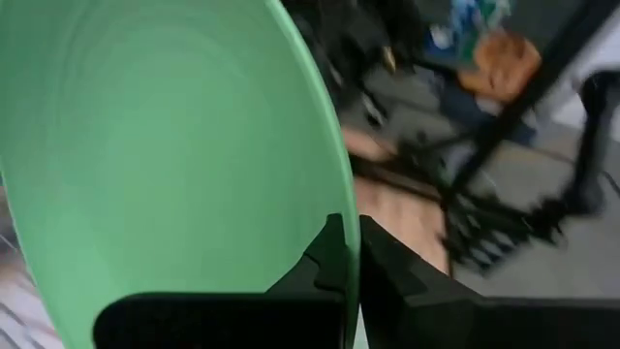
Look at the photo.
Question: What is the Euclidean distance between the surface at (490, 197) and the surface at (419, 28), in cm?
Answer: Estimated: 62.2 centimetres.

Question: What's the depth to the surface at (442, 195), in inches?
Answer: It's roughly 32.0 inches from the lens.

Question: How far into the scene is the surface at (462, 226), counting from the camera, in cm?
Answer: The depth is 78.1 centimetres.

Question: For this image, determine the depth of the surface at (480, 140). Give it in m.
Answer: 0.676 metres from the camera.

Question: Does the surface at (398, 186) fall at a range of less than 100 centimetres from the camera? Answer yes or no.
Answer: Yes.

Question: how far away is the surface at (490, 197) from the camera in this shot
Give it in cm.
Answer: Estimated at 84.1 centimetres.

